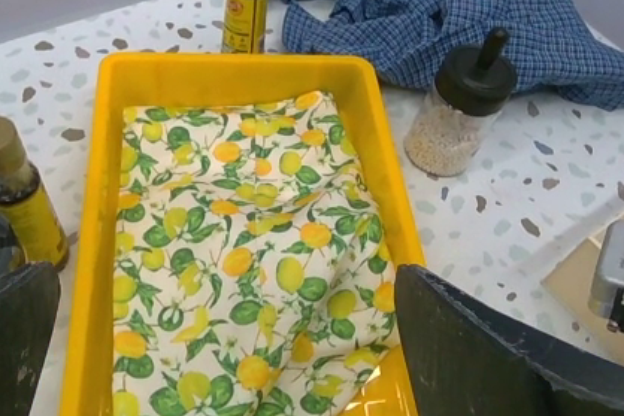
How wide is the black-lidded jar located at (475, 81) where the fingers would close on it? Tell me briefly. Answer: It measures about 2.2in.
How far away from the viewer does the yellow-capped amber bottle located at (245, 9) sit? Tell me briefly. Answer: I'd estimate 20.7in.
